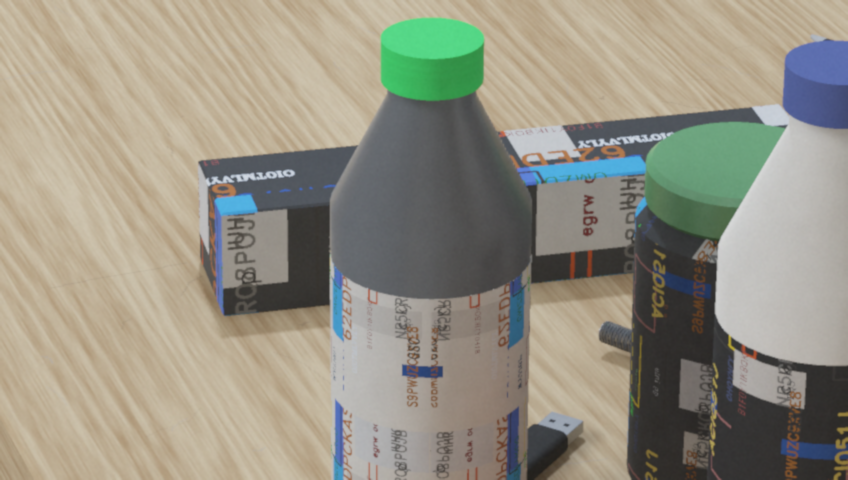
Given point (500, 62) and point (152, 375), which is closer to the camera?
point (152, 375)

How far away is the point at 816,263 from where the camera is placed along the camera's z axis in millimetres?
994

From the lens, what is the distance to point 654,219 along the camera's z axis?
111.8 cm

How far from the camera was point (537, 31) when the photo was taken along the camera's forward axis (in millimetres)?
1493

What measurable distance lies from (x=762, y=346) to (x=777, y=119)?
325 mm

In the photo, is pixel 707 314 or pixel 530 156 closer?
pixel 707 314

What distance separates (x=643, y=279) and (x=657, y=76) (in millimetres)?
340

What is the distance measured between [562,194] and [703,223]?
18.4cm

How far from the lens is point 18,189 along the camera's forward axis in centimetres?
135.9

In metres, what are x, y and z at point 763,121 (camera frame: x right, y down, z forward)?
(0.122, -0.043, 1.321)

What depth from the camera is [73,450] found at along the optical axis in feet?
3.89

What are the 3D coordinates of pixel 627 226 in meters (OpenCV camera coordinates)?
(0.072, -0.005, 1.291)

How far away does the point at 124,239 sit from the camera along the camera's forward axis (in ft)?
4.34

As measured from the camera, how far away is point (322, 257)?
4.159ft

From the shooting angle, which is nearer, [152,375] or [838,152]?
[838,152]

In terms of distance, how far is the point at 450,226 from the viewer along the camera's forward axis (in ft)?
3.46

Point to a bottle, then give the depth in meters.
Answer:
(430, 275), 1.057 meters
